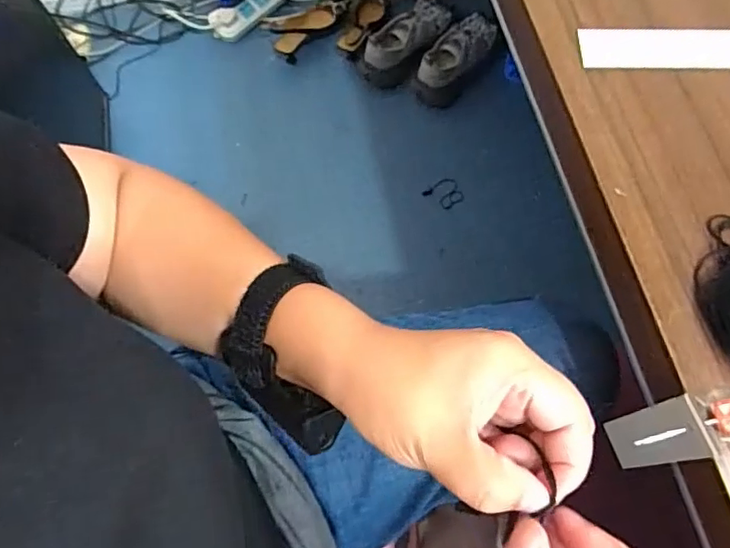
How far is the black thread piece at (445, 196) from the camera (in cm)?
120.6
